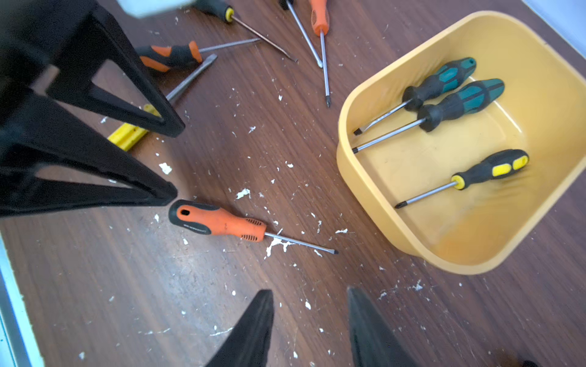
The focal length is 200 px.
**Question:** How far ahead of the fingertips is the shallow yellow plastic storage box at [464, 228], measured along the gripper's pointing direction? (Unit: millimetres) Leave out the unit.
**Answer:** 106

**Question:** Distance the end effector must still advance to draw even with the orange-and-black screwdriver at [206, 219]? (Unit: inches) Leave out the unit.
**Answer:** 3.4

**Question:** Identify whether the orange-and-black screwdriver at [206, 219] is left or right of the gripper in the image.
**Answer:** left

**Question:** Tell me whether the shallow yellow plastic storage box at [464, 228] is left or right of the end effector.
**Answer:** right

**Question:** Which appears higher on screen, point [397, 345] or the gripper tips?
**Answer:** the gripper tips

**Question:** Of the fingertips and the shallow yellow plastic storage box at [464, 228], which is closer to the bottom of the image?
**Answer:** the fingertips

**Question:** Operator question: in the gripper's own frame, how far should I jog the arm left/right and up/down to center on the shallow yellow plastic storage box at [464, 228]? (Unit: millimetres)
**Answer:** right by 156, down by 41

